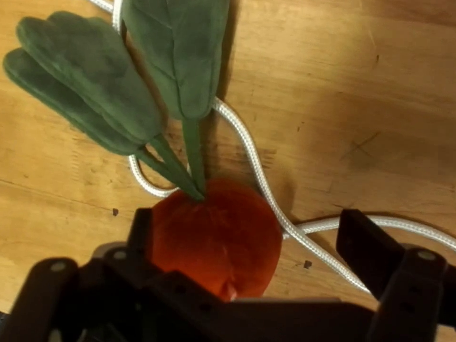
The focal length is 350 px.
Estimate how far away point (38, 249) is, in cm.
29.7
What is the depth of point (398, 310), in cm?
8.2
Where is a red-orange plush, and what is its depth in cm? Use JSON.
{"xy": [216, 240], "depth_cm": 16.4}
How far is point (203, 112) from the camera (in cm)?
17.3
